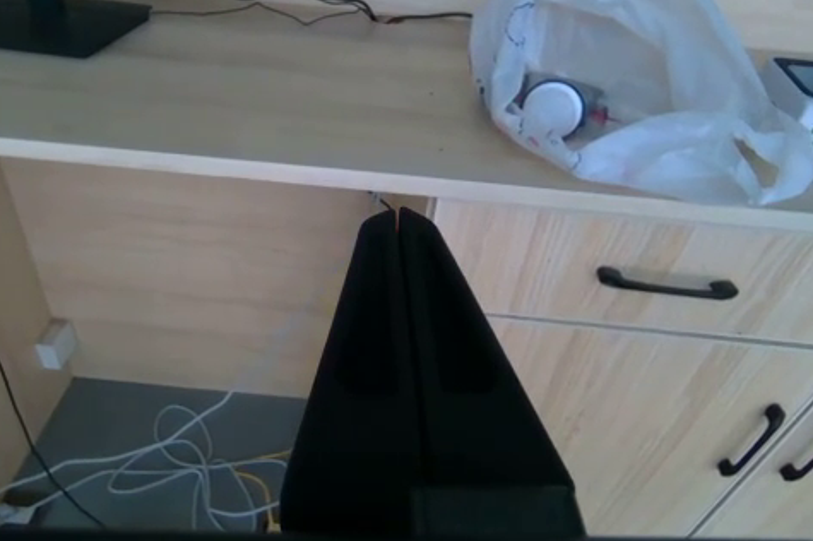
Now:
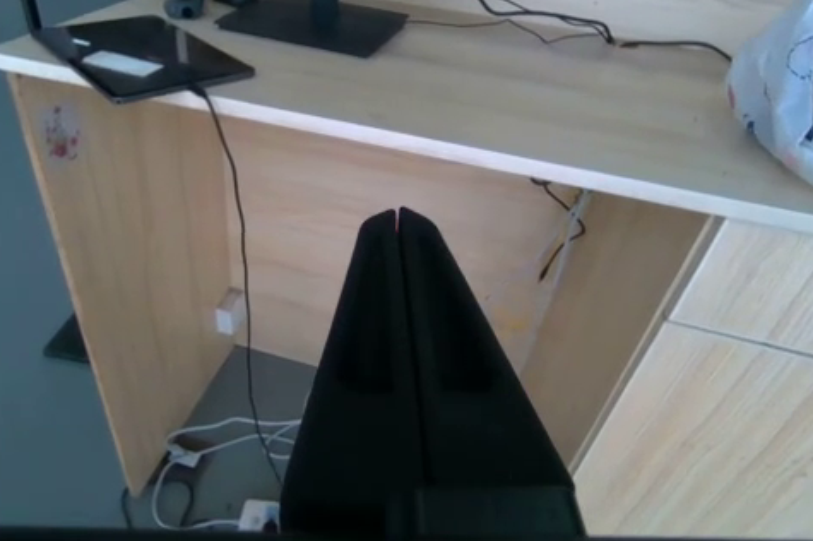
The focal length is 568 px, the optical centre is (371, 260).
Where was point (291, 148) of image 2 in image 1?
hidden
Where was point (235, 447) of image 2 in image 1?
[76, 491]
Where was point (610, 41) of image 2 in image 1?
[373, 19]
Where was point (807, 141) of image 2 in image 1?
[515, 106]
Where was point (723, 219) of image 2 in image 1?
[436, 200]
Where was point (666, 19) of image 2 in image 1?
out of view
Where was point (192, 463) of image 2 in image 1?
[25, 519]
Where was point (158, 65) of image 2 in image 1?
out of view
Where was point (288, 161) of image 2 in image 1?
[79, 176]
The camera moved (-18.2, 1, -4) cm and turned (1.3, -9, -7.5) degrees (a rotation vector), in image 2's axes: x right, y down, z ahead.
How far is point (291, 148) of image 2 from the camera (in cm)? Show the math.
Same point in image 1: hidden, so can't triangulate
Estimated depth ≈ 113.9 cm
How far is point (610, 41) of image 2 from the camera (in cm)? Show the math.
Same point in image 1: (373, 19)
Lens distortion: small
With the camera's turn undone = (373, 19) rotated by (-1.3, 9, 7.5) degrees = (493, 38)
Shift in x = 493 − 610 = -117 px
Pixels from centre = 493 − 371 = 122 px
Depth = (focal length × move right − pixels from centre × move ahead) / shift = (568 × (-18.2) − 122 × (-4)) / (-117) = (-10337.6 − (-488)) / (-117) = -9849.6 / (-117) = 84.2 cm
